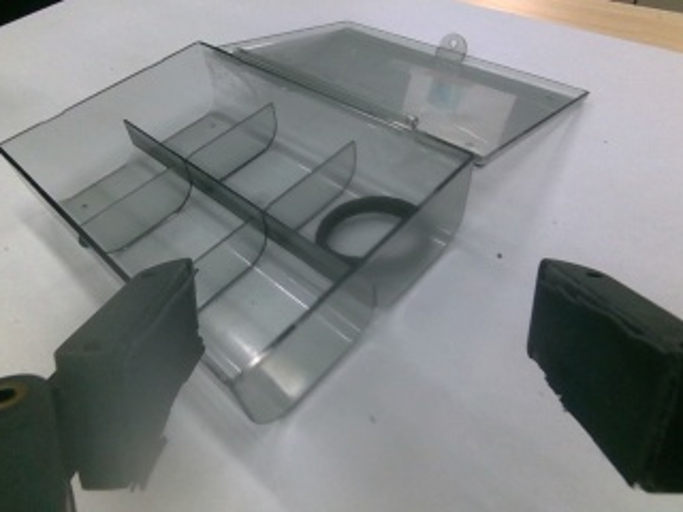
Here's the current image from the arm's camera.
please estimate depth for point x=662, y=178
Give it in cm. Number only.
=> 22.5
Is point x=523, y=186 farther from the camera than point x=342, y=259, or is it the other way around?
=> point x=523, y=186
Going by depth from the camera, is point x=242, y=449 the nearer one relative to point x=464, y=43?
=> yes
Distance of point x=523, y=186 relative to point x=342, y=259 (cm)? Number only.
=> 10.8
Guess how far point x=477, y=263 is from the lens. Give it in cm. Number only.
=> 20.1
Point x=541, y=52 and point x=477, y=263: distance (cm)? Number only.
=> 18.5
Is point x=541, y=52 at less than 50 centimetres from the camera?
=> yes
